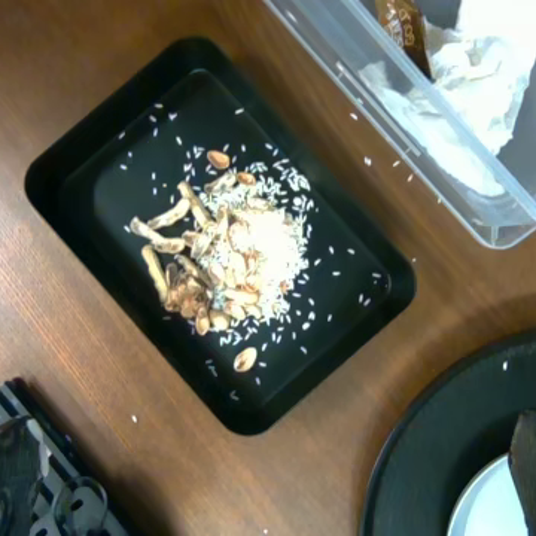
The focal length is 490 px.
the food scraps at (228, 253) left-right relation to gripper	left
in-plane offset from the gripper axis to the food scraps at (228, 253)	left 4.4 cm, down 9.4 cm
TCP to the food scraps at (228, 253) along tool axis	29.8 cm
